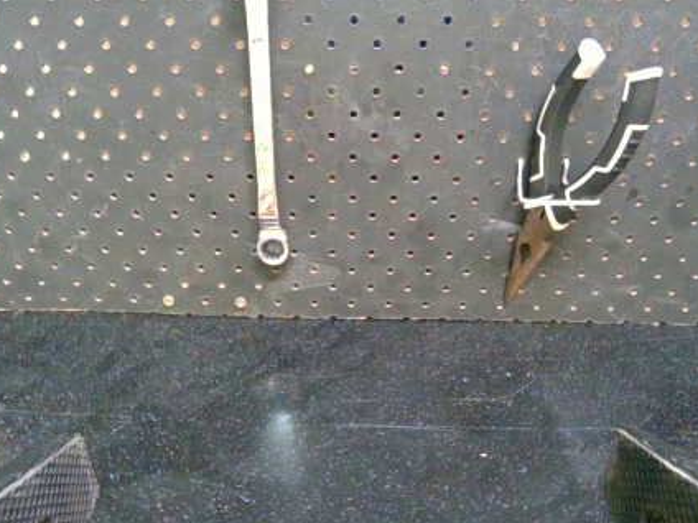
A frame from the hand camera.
[INFO] gripper centering move for the slim silver combination wrench at (260, 120): 6.1 centimetres left, 1.2 centimetres up
